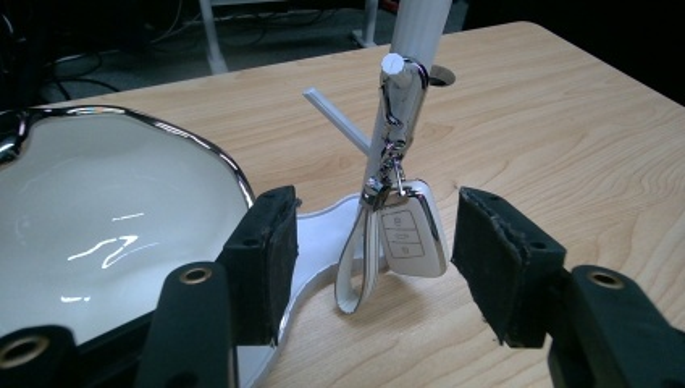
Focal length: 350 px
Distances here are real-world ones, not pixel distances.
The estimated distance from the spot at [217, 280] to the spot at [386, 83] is 11.8 cm.
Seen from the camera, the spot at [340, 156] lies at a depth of 31.8 cm.
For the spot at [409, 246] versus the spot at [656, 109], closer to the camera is the spot at [409, 246].
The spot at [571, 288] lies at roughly 6.5 cm from the camera.
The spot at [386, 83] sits 15.4 cm from the camera.
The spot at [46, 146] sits 16.5 cm from the camera.
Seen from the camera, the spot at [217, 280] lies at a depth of 6.5 cm.
